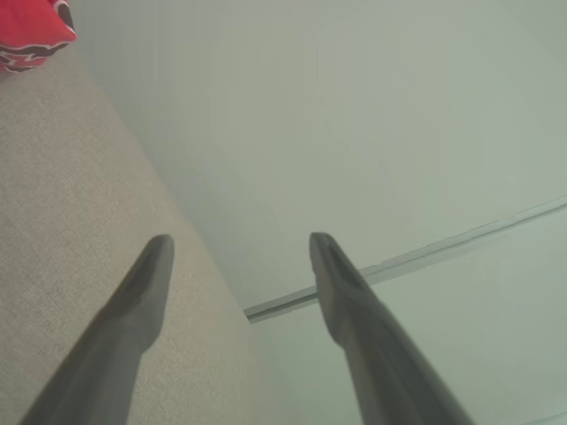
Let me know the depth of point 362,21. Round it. 66 cm
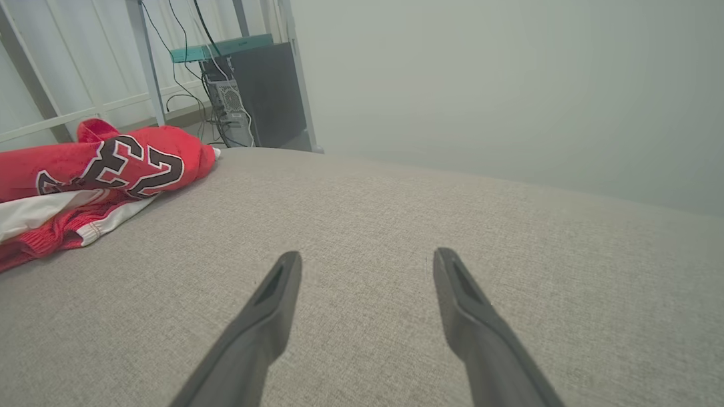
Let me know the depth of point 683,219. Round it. 26 cm
